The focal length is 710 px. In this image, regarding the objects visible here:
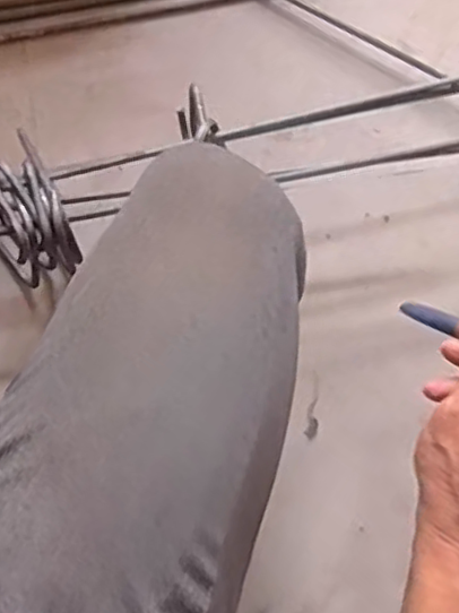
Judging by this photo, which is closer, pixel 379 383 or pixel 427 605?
pixel 427 605

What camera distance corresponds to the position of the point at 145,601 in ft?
1.277

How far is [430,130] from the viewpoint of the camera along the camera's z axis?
704mm

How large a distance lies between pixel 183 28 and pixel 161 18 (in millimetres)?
27

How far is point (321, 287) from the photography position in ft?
2.313

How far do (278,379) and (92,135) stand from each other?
355 mm

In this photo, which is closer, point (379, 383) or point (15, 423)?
point (15, 423)

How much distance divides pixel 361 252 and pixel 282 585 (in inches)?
12.22

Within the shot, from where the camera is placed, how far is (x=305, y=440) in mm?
699

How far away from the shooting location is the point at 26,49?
673 millimetres

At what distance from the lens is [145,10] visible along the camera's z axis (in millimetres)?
697

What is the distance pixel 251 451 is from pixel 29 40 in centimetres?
48.2

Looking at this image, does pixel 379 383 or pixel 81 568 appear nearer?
pixel 81 568

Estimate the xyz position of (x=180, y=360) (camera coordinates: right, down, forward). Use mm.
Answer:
(-29, 28, 406)

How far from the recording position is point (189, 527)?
0.398m

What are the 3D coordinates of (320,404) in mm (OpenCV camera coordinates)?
(81, 86, 699)

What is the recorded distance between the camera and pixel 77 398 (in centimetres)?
40.6

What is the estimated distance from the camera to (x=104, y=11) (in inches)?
27.19

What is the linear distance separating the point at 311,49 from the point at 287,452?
39.6cm

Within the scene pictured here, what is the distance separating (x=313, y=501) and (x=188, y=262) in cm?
35.3

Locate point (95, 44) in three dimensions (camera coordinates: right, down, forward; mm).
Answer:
(-137, -270, 687)
